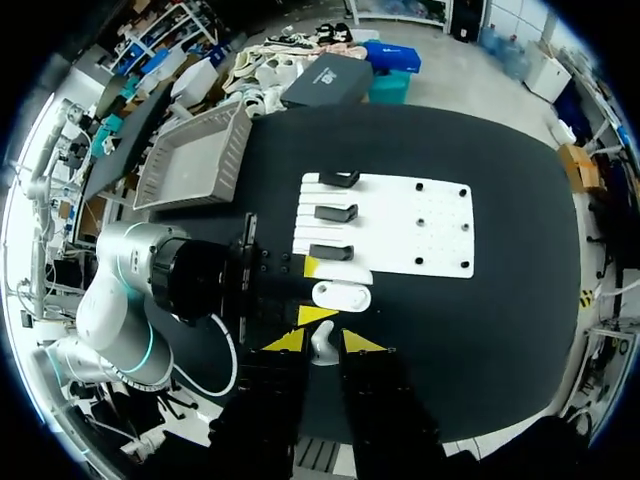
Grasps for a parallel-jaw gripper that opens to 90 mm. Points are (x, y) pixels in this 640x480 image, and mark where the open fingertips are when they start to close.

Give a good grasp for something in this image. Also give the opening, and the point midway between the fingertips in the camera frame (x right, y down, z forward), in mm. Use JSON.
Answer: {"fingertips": [[336, 229], [338, 204]], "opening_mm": 41, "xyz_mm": [21, -54, 328]}

